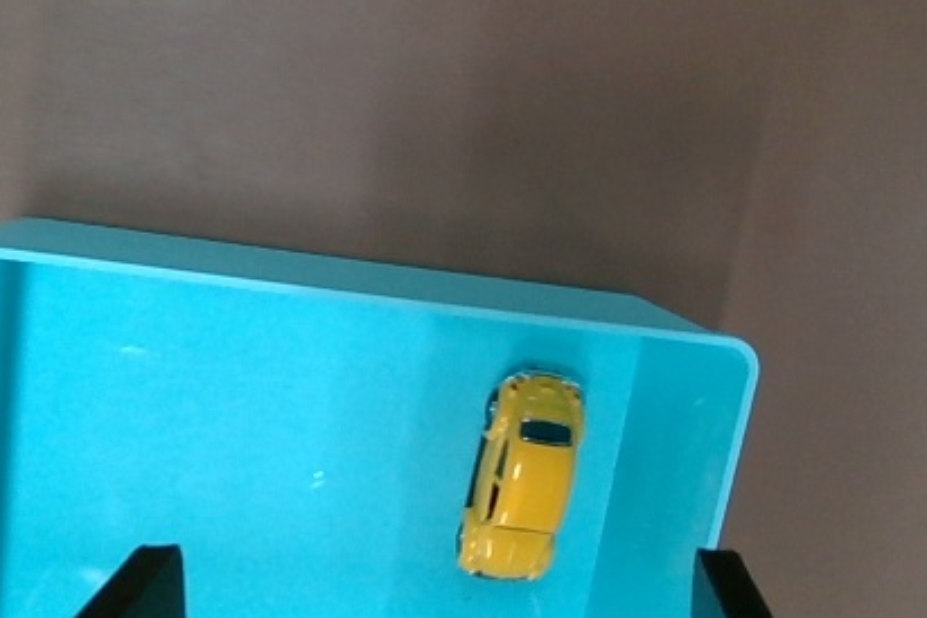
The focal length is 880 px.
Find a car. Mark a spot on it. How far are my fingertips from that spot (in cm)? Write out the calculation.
Where the fingertips would meet: pixel (441, 568), depth ≈ 16.4 cm
Car: pixel (522, 477), depth ≈ 40.3 cm
Forward = object depth − fingertip depth = 40.3 − 16.4 = 23.9 cm
Right of the fingertips ≈ 2.2 cm
Down from the fingertips ≈ 4.8 cm
Straight-line distance = √(forward² + right² + down²) = √(23.9² + 2.2² + 4.8²) = 24.5 cm
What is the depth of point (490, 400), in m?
0.431
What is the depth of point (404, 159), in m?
0.409
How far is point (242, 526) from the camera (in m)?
0.425
